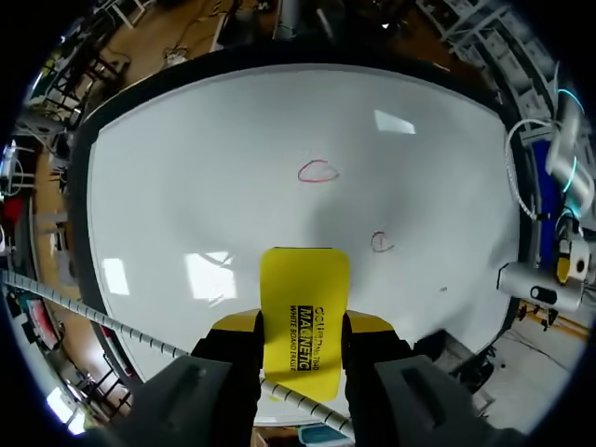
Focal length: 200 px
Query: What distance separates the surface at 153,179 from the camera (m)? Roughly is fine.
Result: 0.19
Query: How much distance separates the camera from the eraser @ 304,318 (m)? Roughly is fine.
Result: 0.09
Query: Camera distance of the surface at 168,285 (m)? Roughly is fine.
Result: 0.20
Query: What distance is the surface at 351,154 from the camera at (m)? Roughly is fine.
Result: 0.21
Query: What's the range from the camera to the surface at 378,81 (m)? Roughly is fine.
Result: 0.20
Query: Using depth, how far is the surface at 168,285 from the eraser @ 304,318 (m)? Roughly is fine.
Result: 0.21
